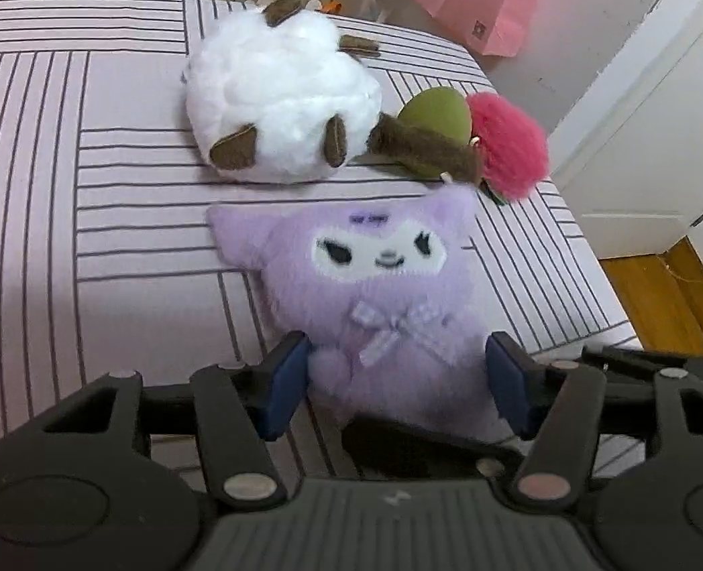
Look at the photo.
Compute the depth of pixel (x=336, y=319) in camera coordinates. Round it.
Approximately 15 centimeters
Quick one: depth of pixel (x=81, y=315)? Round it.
Approximately 15 centimeters
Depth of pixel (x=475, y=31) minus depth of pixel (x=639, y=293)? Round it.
Approximately -61 centimeters
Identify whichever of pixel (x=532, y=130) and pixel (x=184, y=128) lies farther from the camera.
Pixel (x=532, y=130)
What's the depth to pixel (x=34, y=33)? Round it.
Approximately 20 centimeters
